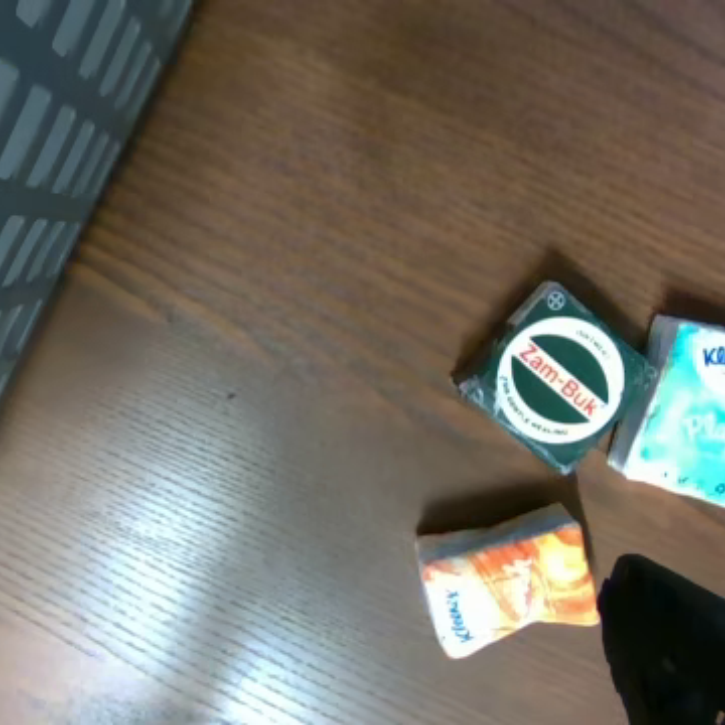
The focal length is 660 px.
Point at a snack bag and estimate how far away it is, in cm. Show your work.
Pixel: (504, 572)
Opposite edges: (428, 600), (587, 561)
Size in the image = √((587 − 428)² + (600 − 561)²) = 164 px
Physical size ≈ 7.2 cm
Distance from the camera = focal length × physical size / size in the image = 660 × 7.2 / 164 = 29.0 cm
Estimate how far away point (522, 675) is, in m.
0.33
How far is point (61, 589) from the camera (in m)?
0.34
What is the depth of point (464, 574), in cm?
29.1
